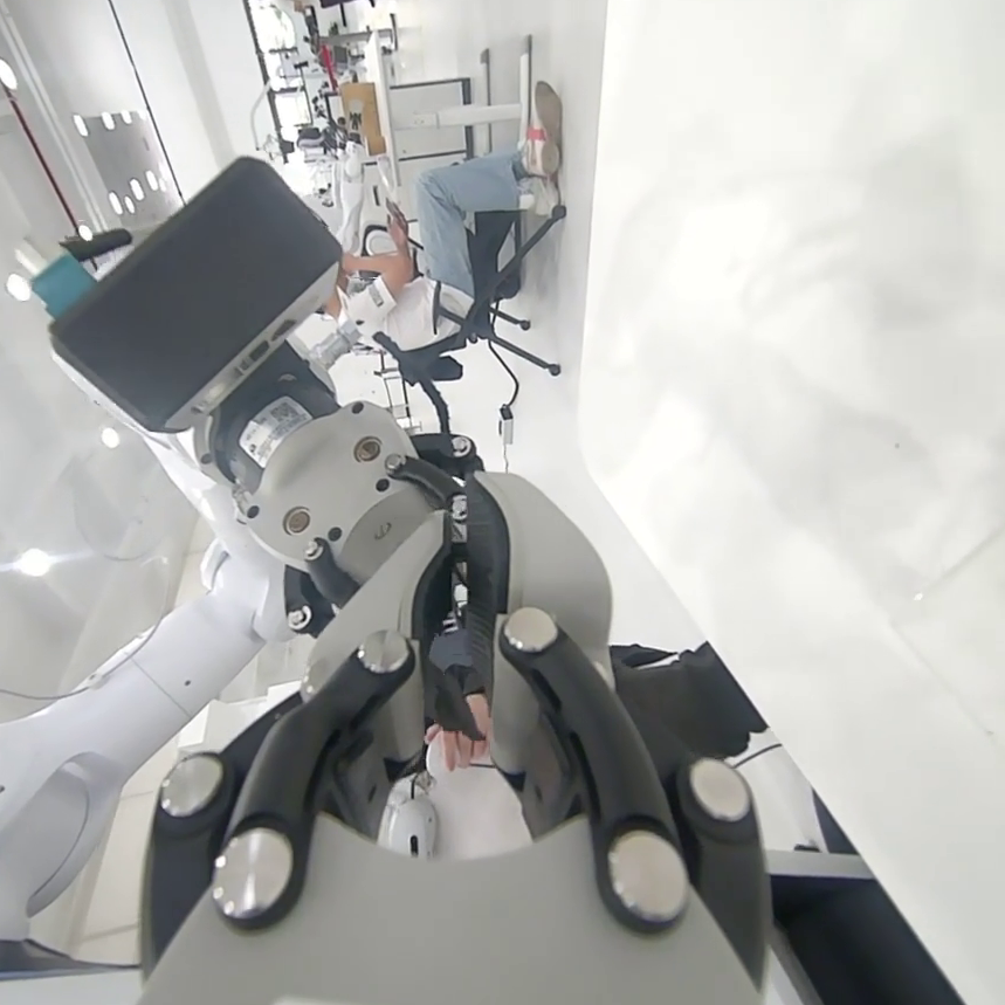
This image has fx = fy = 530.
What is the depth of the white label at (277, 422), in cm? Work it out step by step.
Physical size ≈ 2.8 cm
Endpoints: (247, 453), (297, 403)
Size in pixels = √((297 − 247)² + (453 − 403)²) = 71 px
Distance = focal length × physical size / size in pixels = 530 × 2.8 / 71 = 20.9 cm
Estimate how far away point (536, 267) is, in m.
2.525
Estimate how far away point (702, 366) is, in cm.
30.1
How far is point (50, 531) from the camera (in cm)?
496.4
